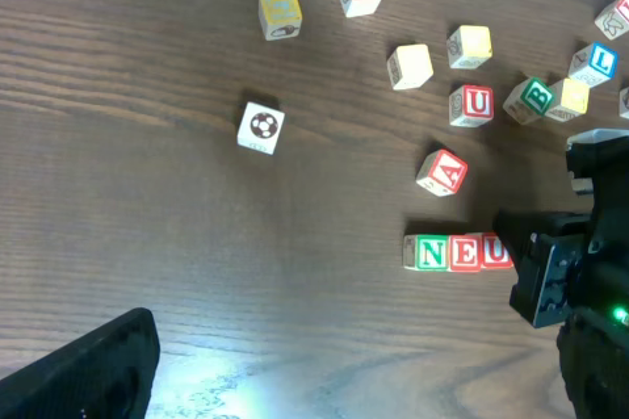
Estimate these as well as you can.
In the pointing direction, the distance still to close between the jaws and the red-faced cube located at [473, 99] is 31 cm.
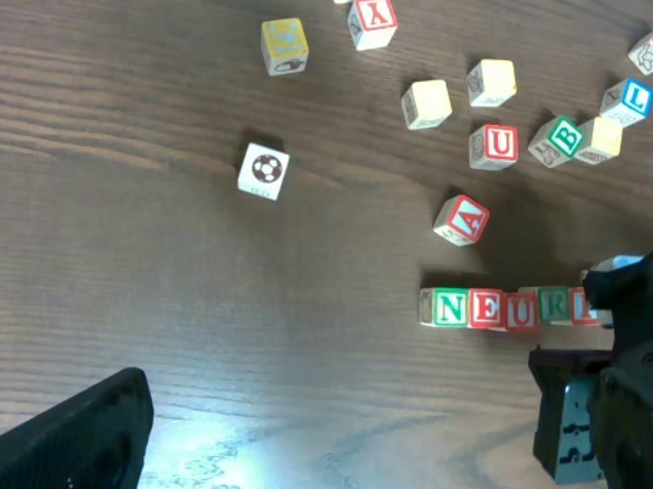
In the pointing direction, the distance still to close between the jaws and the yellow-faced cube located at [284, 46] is 31 cm.
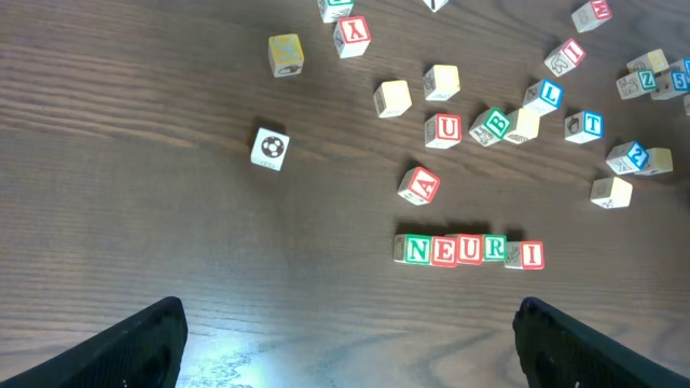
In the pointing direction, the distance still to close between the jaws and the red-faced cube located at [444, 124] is 31 cm.
